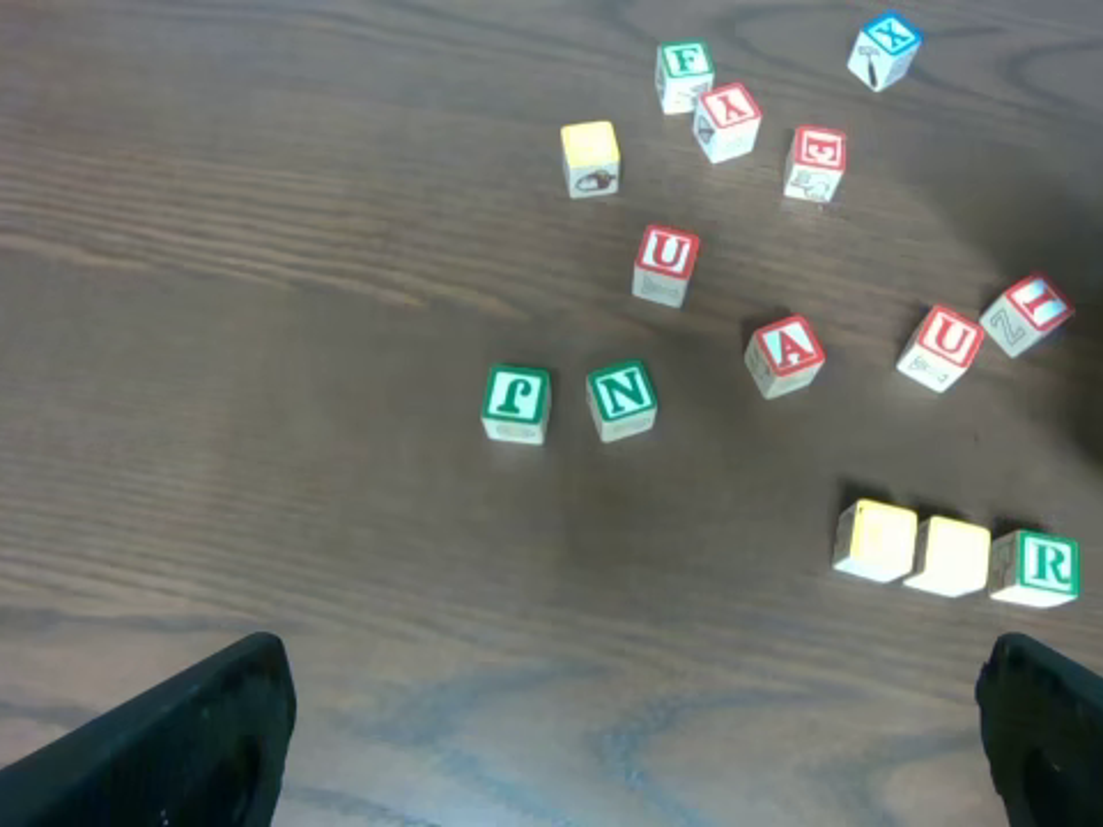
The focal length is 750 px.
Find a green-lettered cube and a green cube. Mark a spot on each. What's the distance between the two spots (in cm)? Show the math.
Green-lettered cube: pixel (520, 389), depth ≈ 37.5 cm
Green cube: pixel (1035, 559), depth ≈ 35.6 cm
Offset in the image plane ≈ 26.2 cm
Depth offset = 37.5 - 35.6 = 1.9 cm
Distance = √(offset in the image plane² + depth offset²) = √(26.2² + 1.9²) = 26.3 cm
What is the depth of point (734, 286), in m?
0.44
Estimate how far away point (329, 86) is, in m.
0.48
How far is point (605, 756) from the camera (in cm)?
34.3
